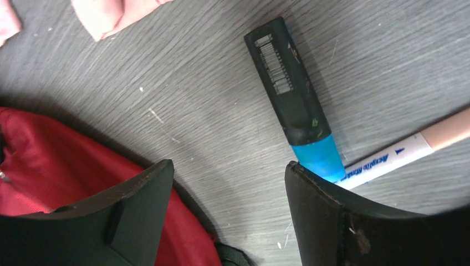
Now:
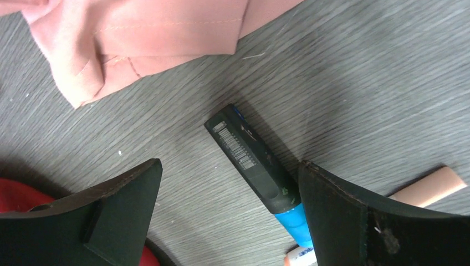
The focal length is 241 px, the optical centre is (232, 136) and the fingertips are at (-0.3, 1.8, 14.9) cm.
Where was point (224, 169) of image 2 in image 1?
[244, 104]
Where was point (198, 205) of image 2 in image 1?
[216, 143]
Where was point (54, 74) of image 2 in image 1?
[74, 5]
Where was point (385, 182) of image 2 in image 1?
[413, 119]
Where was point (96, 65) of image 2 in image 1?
out of view
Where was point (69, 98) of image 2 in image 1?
[90, 31]
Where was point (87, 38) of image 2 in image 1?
out of view
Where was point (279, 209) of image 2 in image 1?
[302, 141]
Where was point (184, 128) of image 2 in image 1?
[205, 61]
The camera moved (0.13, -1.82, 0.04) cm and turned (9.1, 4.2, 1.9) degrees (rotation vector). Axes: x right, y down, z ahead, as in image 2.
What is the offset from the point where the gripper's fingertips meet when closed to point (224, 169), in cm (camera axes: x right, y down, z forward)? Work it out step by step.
In image 1: (244, 104)
Lens distortion: small
With the camera's turn undone = (244, 104) rotated by (-9.1, -4.2, -1.9) degrees = (226, 142)
Disparity in y = 142 - 169 = -27 px
Pixels from centre = 142 - 136 = 6 px
Depth = (focal length × move down - pixels from centre × move ahead) / disparity = (241 × (-1.82) - 6 × 0.04) / (-27) = (-438.62 - 0.24) / (-27) = -438.86 / (-27) = 16.3 cm
Right of the camera = (x - centre x) × depth / focal length = (224 - 232) × 16.3 / 241 = -0.5 cm
Down from the camera = (y - centre y) × depth / focal length = (169 - 136) × 16.3 / 241 = 2.2 cm
Offset = (right, down, depth) - fingertips = (-0.5, 2.2, 16.3) - (-0.3, 1.8, 14.9) = (-0.2, 0.4, 1.4) cm
Between the fingers? maybe
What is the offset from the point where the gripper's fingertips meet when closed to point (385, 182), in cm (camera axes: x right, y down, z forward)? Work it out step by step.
In image 1: (413, 119)
Lens distortion: small
With the camera's turn undone = (413, 119) rotated by (-9.1, -4.2, -1.9) degrees = (387, 152)
Disparity in y = 152 - 182 = -30 px
Pixels from centre = 152 - 136 = 16 px
Depth = (focal length × move down - pixels from centre × move ahead) / disparity = (241 × (-1.82) - 16 × 0.04) / (-30) = (-438.62 - 0.64) / (-30) = -439.26 / (-30) = 14.6 cm
Right of the camera ≈ 9.4 cm
Down from the camera ≈ 2.9 cm
Offset = (right, down, depth) - fingertips = (9.4, 2.9, 14.6) - (-0.3, 1.8, 14.9) = (9.7, 1.1, -0.3) cm
Between the fingers? no
